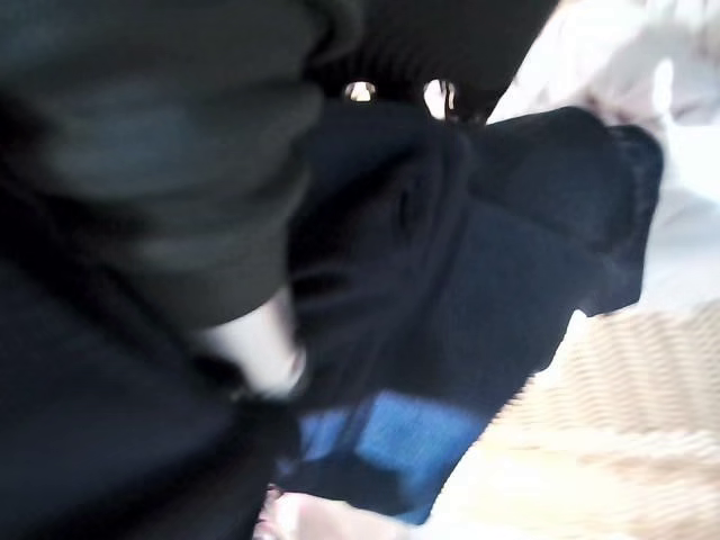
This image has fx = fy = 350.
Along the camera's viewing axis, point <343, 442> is 16.3 centimetres out.
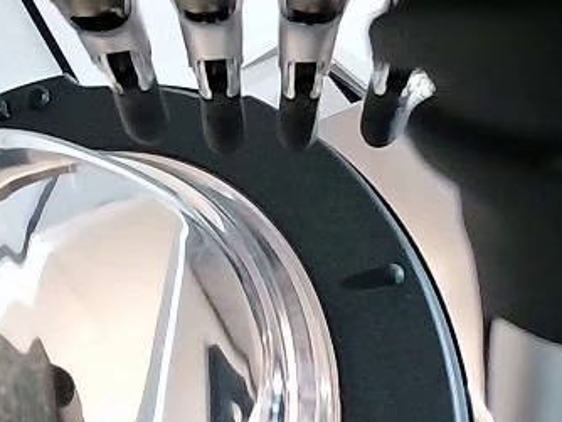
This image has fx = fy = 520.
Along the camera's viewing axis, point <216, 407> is 21.6 centimetres out.
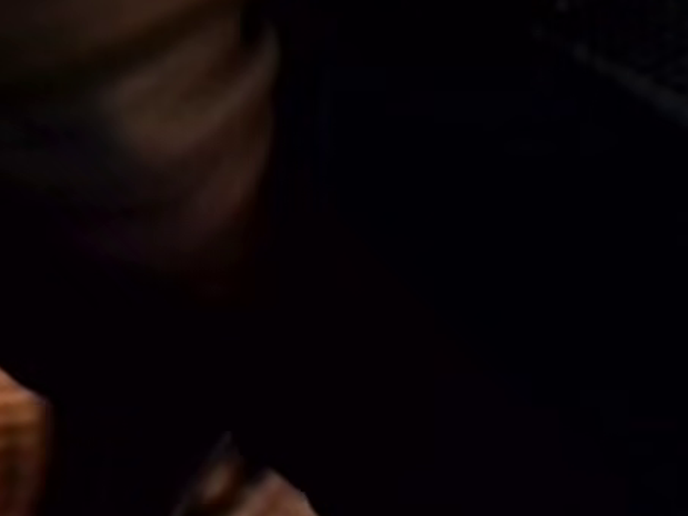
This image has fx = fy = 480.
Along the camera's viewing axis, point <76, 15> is 6.4 centimetres out.
